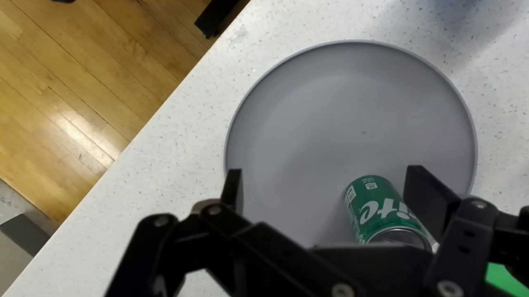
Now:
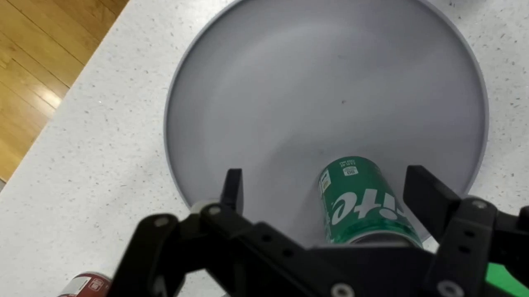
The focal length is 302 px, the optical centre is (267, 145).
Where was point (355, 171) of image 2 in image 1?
[375, 186]
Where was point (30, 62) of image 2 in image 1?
[64, 90]
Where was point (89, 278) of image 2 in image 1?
hidden
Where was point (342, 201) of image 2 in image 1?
[367, 207]
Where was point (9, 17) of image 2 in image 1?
[49, 50]
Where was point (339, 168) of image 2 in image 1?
[362, 184]
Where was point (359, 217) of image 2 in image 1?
[382, 217]
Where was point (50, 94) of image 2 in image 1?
[79, 119]
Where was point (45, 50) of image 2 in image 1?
[79, 79]
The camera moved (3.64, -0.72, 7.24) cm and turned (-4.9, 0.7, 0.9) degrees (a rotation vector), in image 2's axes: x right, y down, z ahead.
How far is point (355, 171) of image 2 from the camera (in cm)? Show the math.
Match in image 1: (375, 186)
Lens distortion: small
Without the rotation = (375, 186) rotated by (4.9, -0.7, -0.9) degrees = (370, 158)
Parallax in x = 370 - 355 = 15 px
Pixels from centre = 370 - 267 = 103 px
Depth = (focal length * move right - pixels from centre * move ahead) / parallax = (302 * 3.64 - 103 * 7.24) / 15 = (1099.28 - 745.72) / 15 = 353.56 / 15 = 23.6 cm
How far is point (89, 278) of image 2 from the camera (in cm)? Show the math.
Match in image 1: hidden, so can't triangulate
Depth: about 33.2 cm
